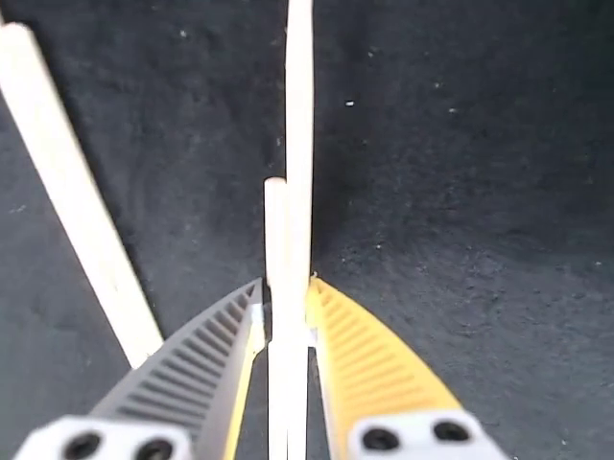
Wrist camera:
### Quick one: depth of the point at (112, 322)?
1. 24.9 centimeters 2. 9.5 centimeters 3. 15.4 centimeters 4. 5.9 centimeters
3

### Compute the depth of the point at (164, 291) in camera coordinates.
1. 8.9 centimeters 2. 14.9 centimeters
2

### The point at (213, 169) and the point at (488, 421): distance?
1. 14.0 centimeters 2. 8.8 centimeters
1

### What's the depth to the point at (413, 384)?
1. 4.4 centimeters 2. 2.3 centimeters 3. 8.6 centimeters
3

### For this image, determine the depth of the point at (450, 254).
1. 13.9 centimeters 2. 28.5 centimeters 3. 9.7 centimeters 4. 19.9 centimeters
1

### what depth is the point at (213, 169) at
1. 6.7 centimeters 2. 25.2 centimeters 3. 3.4 centimeters 4. 13.0 centimeters
4

### How far away does the point at (57, 154) sit from the point where this was shot?
1. 6.4 centimeters 2. 12.8 centimeters
2

### Compute the depth of the point at (488, 421) in camera coordinates.
1. 35.9 centimeters 2. 16.8 centimeters
2

